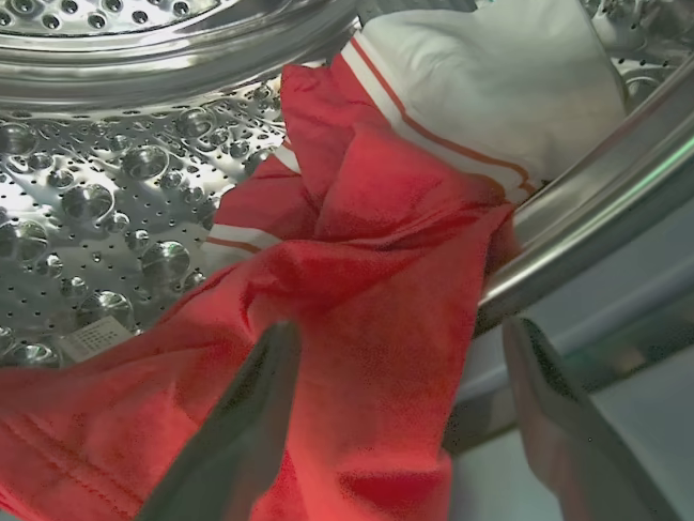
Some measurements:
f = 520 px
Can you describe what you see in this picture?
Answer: I see a red and white garment with striped trim draped over the rim of a shiny metal laundry drum, with my two gripper fingers in the foreground.
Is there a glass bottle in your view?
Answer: No, I don't see a glass bottle.
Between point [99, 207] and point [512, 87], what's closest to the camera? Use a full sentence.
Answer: Checking point [99, 207] against point [512, 87], the one with less depth is point [512, 87].
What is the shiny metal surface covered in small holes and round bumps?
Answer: A washing machine or dryer drum
